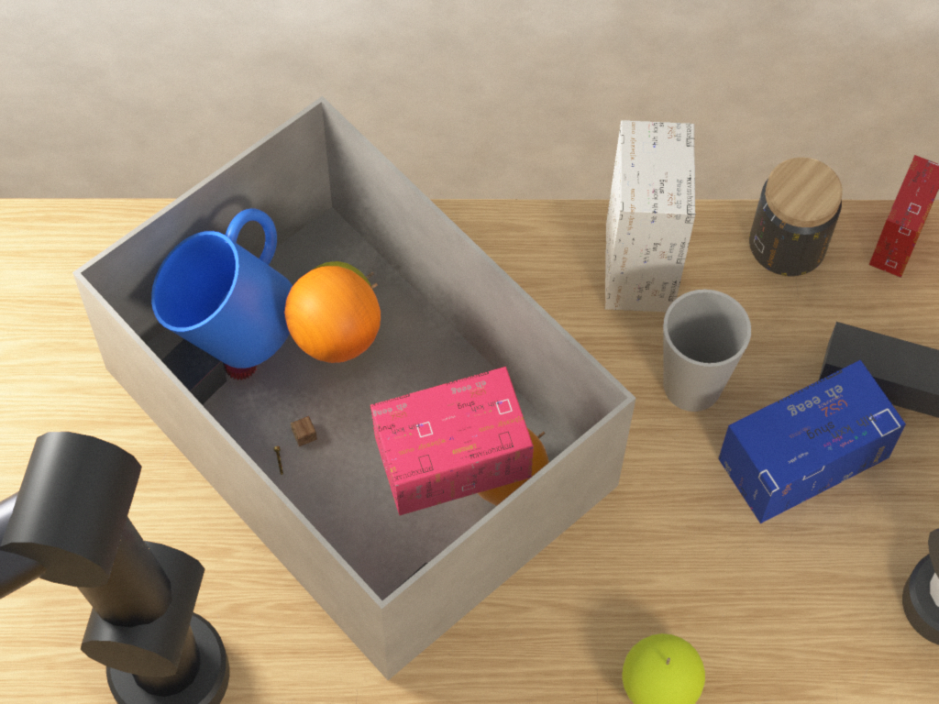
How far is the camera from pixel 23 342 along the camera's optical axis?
1.681m

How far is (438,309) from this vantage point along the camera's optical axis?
1.691 meters

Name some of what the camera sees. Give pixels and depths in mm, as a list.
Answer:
- cup [702, 340]: 1648 mm
- mug [208, 283]: 1630 mm

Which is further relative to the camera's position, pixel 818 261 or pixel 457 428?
pixel 818 261

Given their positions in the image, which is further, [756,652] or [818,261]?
[818,261]

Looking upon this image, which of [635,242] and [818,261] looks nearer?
[635,242]

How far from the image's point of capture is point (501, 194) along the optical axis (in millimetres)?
2386

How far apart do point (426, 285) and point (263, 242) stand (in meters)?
0.154

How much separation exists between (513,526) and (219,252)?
1.155ft

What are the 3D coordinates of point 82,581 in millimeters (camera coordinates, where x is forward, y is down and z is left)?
(1245, 151, 254)

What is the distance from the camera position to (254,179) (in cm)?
161.1

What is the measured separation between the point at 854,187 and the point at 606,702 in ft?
3.415

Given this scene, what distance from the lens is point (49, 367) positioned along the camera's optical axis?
1.670 meters

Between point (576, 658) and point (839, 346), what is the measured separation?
35.9 cm

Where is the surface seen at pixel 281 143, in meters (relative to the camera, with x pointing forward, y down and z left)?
(1.600, -0.176, 0.159)

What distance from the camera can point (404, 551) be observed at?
5.219 ft

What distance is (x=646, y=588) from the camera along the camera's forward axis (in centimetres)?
158.1

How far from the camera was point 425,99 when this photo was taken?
220.2 cm
